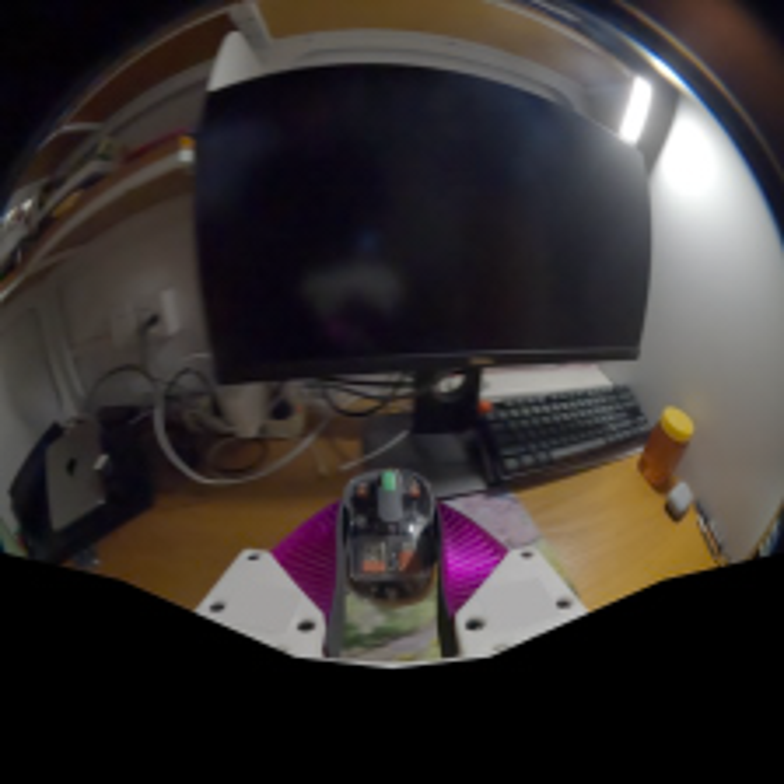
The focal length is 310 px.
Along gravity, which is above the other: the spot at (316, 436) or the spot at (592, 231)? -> the spot at (592, 231)
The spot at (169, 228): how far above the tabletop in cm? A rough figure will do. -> 38 centimeters
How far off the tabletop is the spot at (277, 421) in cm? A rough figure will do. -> 3 centimeters
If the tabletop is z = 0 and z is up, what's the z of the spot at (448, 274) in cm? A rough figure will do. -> 28 centimeters
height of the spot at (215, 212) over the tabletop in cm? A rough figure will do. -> 35 centimeters
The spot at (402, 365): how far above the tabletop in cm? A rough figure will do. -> 19 centimeters
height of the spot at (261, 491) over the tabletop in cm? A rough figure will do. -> 0 centimeters
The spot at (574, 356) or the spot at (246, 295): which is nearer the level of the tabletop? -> the spot at (574, 356)
